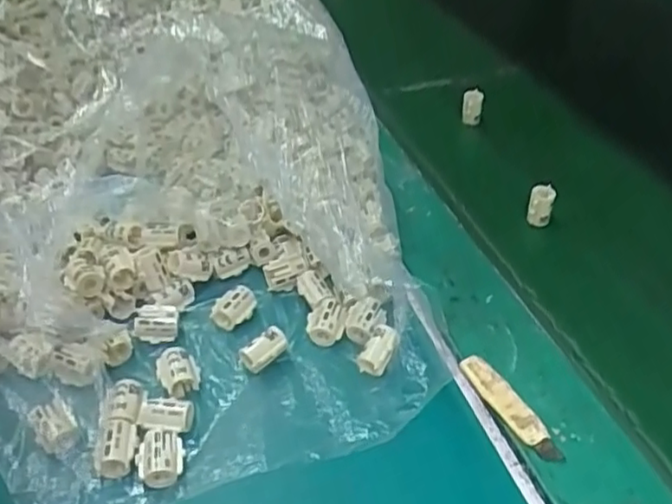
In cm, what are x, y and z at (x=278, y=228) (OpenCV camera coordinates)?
(-3.2, -1.3, 38.2)

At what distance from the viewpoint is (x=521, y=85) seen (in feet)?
1.576

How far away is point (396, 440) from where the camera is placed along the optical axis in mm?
292

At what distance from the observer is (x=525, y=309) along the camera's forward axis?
1.176ft

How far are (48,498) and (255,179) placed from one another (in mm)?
192

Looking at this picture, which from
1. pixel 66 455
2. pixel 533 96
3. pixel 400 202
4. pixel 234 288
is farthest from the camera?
pixel 533 96

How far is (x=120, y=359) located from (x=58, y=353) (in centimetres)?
2.9

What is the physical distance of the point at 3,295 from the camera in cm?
34.9

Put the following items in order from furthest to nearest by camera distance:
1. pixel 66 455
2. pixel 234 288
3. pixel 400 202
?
1. pixel 400 202
2. pixel 234 288
3. pixel 66 455

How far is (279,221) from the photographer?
1.263 ft

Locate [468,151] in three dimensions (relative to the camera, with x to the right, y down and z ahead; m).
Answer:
(0.096, -0.072, 0.496)

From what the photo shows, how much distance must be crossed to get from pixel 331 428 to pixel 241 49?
0.591 ft

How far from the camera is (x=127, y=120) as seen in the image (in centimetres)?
39.9

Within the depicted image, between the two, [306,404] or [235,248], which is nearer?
[306,404]

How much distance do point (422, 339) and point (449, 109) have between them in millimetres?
243

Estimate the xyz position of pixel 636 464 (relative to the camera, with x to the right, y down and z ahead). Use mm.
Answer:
(127, 90, 293)

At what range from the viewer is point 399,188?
0.427m

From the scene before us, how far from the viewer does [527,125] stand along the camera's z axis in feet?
1.606

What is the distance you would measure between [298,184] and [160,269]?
9.0 centimetres

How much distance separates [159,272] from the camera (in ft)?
1.159

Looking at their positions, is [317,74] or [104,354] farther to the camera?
[317,74]

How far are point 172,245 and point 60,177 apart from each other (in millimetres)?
96
